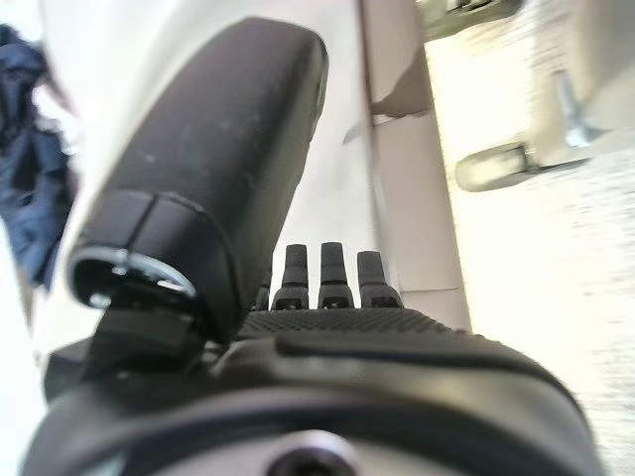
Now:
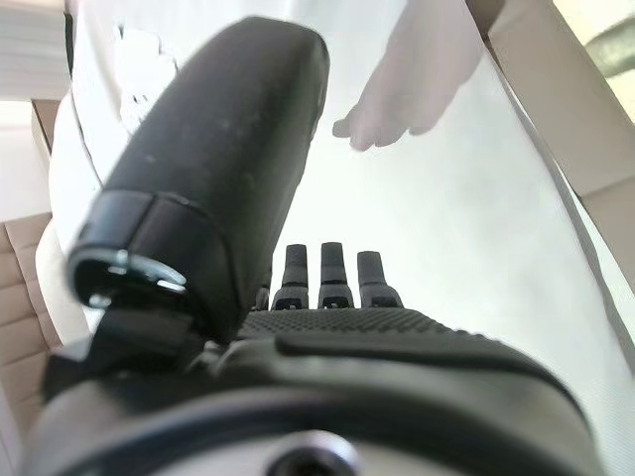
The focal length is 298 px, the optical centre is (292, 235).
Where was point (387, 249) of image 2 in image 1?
hidden
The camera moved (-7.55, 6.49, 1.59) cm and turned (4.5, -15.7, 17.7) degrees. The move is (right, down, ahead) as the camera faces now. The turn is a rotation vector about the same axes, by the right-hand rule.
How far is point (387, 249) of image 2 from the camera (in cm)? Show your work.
In image 1: hidden, so can't triangulate
Depth ≈ 33.6 cm
